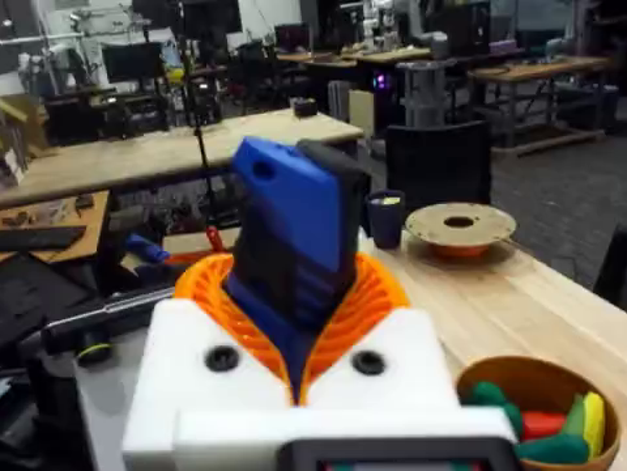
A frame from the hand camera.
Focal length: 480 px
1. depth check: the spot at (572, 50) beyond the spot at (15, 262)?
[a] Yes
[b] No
a
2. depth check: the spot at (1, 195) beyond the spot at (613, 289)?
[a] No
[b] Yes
b
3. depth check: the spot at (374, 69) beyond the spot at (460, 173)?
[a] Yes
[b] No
a
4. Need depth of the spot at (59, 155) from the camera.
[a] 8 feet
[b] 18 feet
a
